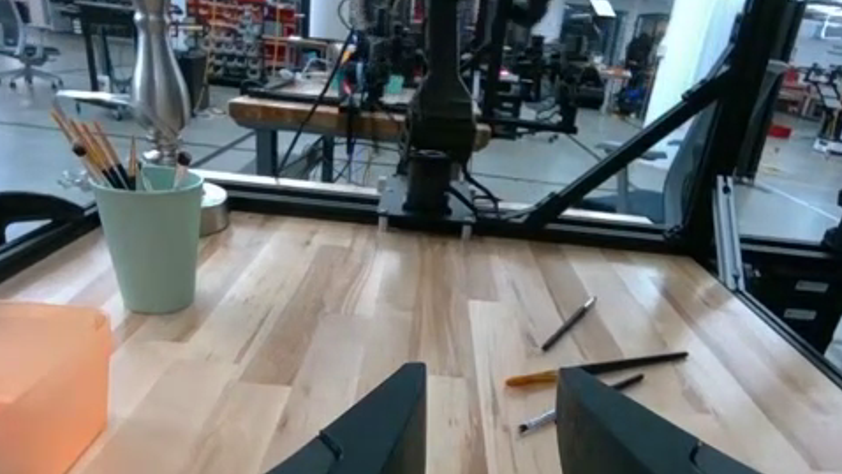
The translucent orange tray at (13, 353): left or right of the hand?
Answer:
That's left.
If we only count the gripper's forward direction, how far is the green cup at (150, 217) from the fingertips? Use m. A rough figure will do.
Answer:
Looks like 0.33 metres.
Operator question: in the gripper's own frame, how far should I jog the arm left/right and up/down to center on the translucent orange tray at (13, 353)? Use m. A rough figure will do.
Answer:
Move the gripper 0.27 metres left and 0.09 metres down.
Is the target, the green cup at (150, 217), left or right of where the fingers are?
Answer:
For the green cup at (150, 217), it's left.
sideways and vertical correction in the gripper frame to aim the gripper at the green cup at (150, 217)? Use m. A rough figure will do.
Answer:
The in-plane displacement from the gripper axis to the green cup at (150, 217) amounts to 0.24 metres left and 0.03 metres down.
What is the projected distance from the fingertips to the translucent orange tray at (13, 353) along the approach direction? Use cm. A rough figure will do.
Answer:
22 centimetres ahead.
